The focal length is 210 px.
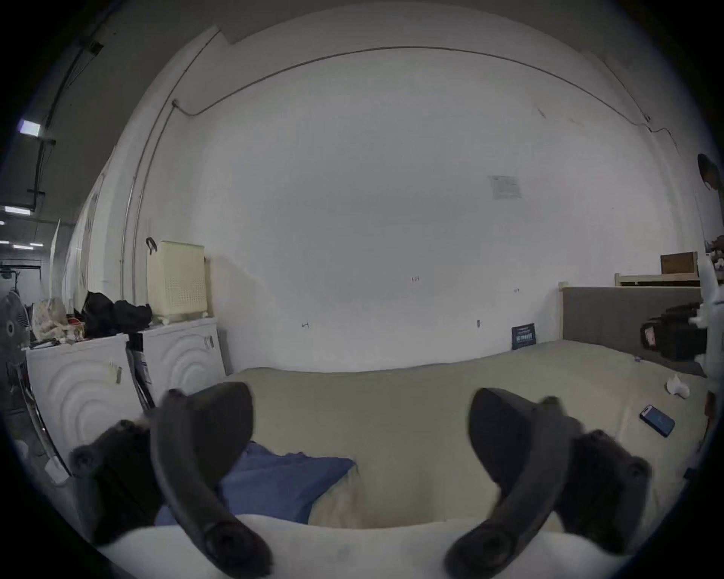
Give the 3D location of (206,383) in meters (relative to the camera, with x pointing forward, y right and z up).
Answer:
(0.954, -0.911, -0.546)

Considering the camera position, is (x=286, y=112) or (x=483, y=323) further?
(x=286, y=112)

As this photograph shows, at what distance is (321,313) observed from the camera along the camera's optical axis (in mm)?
1186

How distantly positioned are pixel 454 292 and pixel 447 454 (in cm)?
85.3

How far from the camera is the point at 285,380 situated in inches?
38.89

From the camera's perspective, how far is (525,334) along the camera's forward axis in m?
1.02

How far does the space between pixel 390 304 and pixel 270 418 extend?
79.4 cm

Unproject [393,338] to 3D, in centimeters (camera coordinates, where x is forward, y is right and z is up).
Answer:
(113.1, 16.9, -25.9)

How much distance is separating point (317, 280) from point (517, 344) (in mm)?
1238

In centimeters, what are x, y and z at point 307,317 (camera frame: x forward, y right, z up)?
(119.8, -31.7, -15.7)

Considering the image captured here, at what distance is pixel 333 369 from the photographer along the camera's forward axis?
117.4 cm

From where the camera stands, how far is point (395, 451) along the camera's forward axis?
0.44 metres

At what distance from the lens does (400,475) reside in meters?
0.35

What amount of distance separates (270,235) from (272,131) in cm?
86.5

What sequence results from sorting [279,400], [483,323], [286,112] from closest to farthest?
[279,400], [483,323], [286,112]

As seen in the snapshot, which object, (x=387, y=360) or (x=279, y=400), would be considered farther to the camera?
(x=387, y=360)

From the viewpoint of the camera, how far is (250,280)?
1.25 metres

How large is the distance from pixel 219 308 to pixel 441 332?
1.46 meters

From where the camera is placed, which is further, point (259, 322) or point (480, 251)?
point (259, 322)

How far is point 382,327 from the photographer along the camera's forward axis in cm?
114.0

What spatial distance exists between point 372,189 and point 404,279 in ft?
1.79

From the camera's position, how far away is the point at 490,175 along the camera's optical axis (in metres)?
1.05

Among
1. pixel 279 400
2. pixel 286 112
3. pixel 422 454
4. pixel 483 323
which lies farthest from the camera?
pixel 286 112
